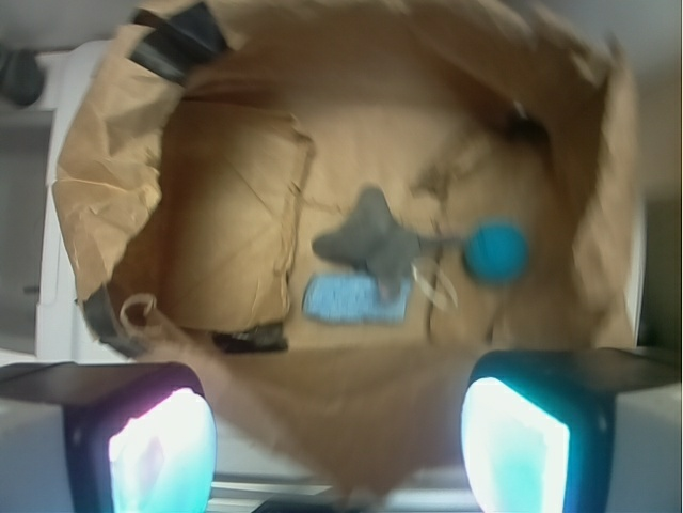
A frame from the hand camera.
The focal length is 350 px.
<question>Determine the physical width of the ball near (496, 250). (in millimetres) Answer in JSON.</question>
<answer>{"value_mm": 40}</answer>
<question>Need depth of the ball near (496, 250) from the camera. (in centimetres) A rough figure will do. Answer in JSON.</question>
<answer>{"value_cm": 22}</answer>
